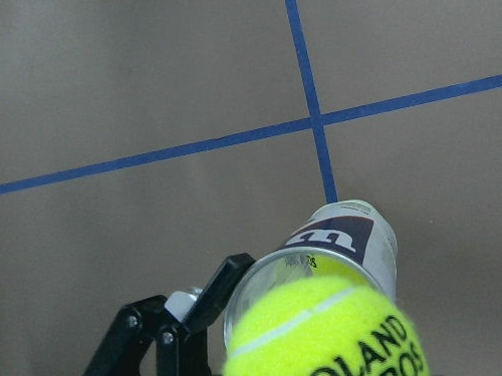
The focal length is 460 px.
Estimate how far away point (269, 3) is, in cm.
42.4
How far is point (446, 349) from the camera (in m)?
0.381
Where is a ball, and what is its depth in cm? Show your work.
Position in the image: (321, 330)
Endpoints: (232, 330), (414, 330)
Size in pixels = 414 − 232 = 182 px
Physical size ≈ 5.0 cm
Depth = focal length × physical size / size in pixels = 460 × 5.0 / 182 = 12.6 cm
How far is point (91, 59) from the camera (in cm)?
47.2
